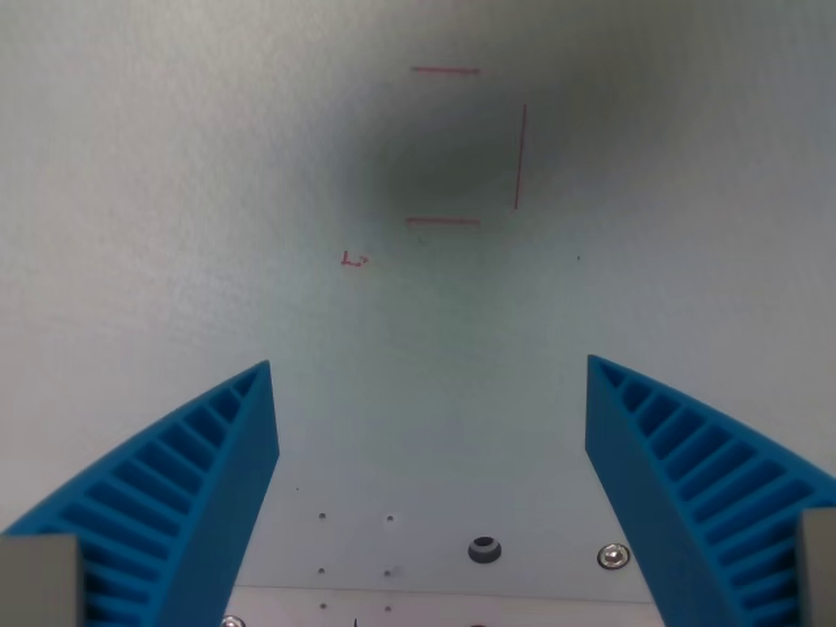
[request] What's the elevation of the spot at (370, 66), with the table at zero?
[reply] about 0.0 centimeters
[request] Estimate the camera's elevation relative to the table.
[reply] about 35.2 centimeters
